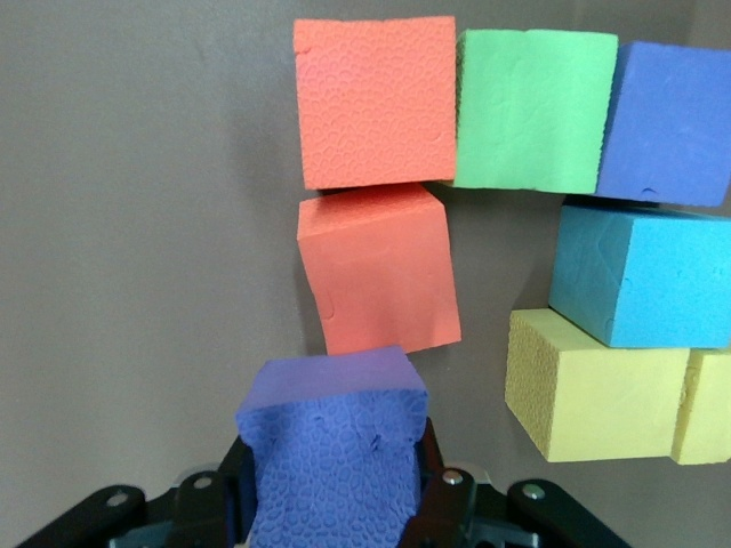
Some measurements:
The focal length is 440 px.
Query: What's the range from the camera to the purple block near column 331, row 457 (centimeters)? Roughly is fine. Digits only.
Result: 13
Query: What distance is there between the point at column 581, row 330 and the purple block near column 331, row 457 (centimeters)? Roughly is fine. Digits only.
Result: 15
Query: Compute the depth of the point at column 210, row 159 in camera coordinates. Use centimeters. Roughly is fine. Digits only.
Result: 22
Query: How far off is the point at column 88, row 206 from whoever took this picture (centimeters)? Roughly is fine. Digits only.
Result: 22
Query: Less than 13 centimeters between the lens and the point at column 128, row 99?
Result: nope
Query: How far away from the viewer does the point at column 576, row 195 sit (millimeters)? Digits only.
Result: 239
